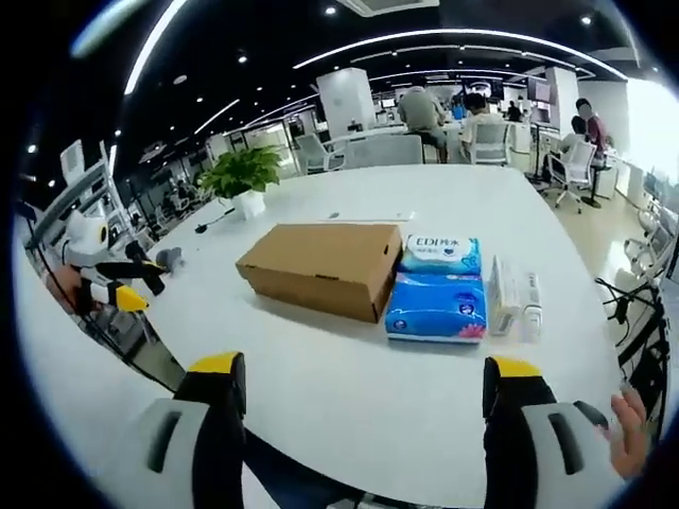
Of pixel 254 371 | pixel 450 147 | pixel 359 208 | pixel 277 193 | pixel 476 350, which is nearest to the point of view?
pixel 476 350

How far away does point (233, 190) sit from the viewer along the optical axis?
0.810 meters

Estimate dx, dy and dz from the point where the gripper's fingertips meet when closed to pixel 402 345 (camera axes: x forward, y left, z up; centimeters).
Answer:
(17.4, -6.1, -7.0)

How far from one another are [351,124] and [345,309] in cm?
518.1

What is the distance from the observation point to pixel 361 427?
214 millimetres

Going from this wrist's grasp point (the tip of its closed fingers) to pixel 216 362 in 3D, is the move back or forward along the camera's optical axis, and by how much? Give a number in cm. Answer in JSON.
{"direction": "back", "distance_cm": 4.6}

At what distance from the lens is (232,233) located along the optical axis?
2.747ft

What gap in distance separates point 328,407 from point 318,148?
9.303 ft

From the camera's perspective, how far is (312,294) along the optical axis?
0.362 m

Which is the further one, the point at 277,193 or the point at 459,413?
the point at 277,193

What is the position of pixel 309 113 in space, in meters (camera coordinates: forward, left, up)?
(4.890, 1.130, 3.761)

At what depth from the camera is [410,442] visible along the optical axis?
0.185 metres

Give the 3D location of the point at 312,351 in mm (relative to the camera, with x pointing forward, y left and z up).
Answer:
(325, 63, -145)

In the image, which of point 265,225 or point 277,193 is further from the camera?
point 277,193

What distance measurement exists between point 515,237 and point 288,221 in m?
0.716

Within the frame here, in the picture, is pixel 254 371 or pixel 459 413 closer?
pixel 459 413

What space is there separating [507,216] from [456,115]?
403.2 cm

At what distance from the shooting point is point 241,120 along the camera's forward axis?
4.842 m

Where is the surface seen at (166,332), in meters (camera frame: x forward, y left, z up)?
(0.417, 0.497, -0.198)

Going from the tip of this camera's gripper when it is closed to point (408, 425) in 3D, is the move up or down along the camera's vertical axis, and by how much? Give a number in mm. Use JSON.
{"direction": "down", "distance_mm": 142}

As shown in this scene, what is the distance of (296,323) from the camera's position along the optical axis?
0.379 meters

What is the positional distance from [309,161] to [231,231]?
2289 mm

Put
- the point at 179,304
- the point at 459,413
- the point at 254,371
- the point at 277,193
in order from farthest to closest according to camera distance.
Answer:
the point at 277,193, the point at 179,304, the point at 254,371, the point at 459,413

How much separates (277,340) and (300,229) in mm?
228

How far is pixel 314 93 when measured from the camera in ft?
14.821

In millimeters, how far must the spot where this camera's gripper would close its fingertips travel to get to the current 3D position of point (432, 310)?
170

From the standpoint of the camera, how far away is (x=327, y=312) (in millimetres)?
383
